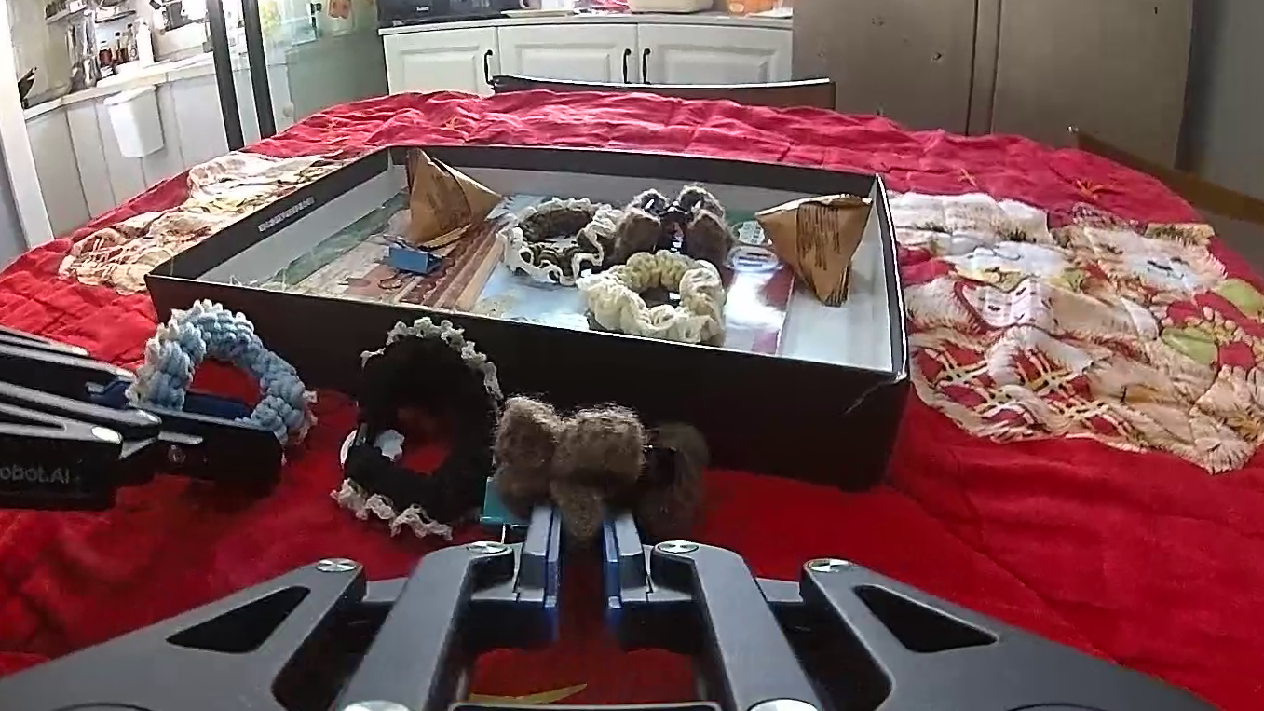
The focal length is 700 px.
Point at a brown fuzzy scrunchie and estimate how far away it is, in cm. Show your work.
Pixel: (594, 460)
Edge pixels: (496, 463), (704, 484)
Span in pixels = sqrt((704 - 496)^2 + (484 - 463)^2) = 209 px
Physical span ≈ 4.5 cm
Distance = focal length * physical span / span in pixels = 700 * 4.5 / 209 = 15.1 cm
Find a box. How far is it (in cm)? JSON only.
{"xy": [811, 405], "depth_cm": 19.2}
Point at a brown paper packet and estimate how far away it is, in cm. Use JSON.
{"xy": [817, 233], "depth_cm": 30.4}
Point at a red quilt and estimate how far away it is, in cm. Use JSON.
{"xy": [1117, 566], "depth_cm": 15.4}
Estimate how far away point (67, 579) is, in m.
0.17
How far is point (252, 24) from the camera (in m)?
1.72
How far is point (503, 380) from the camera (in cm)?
22.7
